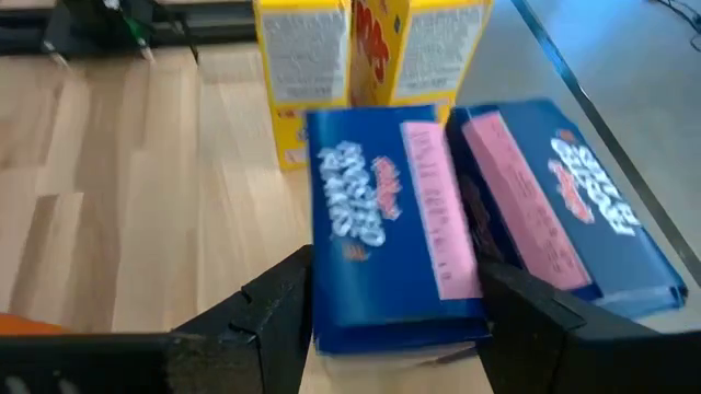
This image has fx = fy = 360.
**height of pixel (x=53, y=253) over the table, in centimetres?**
About 0.0 centimetres.

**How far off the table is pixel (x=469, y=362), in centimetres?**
About 14.9 centimetres.

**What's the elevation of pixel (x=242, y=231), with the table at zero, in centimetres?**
About 14.7 centimetres.

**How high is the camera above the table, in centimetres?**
About 35.1 centimetres.

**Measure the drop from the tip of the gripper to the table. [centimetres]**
About 24.8 centimetres.

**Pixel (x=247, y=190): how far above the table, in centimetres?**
About 14.7 centimetres.

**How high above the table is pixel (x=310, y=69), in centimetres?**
About 23.6 centimetres.

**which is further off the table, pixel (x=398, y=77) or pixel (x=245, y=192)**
Pixel (x=398, y=77).

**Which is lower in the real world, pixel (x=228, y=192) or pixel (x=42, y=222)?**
Pixel (x=42, y=222).

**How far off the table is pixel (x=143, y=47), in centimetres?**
About 1.8 centimetres.

